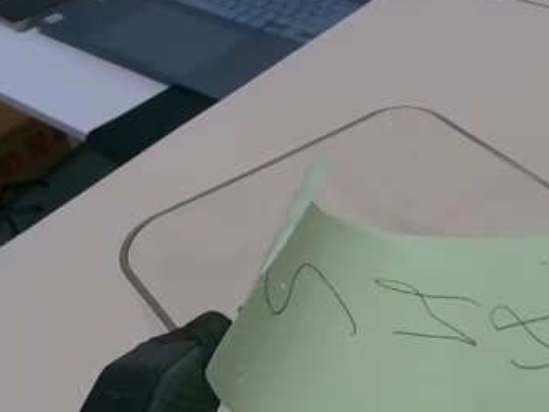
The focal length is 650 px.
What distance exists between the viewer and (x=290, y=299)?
0.117 m

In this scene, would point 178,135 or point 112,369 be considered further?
point 178,135

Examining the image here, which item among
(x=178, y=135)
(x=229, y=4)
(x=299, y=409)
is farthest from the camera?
(x=229, y=4)

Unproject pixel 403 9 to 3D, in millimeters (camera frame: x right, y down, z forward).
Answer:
(77, -116, 393)

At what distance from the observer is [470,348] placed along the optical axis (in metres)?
0.111

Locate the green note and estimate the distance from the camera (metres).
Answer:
(432, 351), 0.112 metres

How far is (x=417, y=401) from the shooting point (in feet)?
0.350

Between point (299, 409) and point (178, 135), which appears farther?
point (178, 135)

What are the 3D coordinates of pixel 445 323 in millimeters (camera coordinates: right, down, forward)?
(31, 21, 115)

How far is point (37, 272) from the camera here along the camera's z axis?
9.58 inches

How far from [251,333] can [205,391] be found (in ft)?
0.062

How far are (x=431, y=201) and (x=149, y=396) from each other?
18.9cm

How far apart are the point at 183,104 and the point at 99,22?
197 millimetres

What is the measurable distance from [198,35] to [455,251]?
58.4 cm

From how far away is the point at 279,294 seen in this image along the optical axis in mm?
116

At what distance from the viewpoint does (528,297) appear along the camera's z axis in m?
0.113

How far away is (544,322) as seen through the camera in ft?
0.353

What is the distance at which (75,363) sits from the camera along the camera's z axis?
21.0 cm
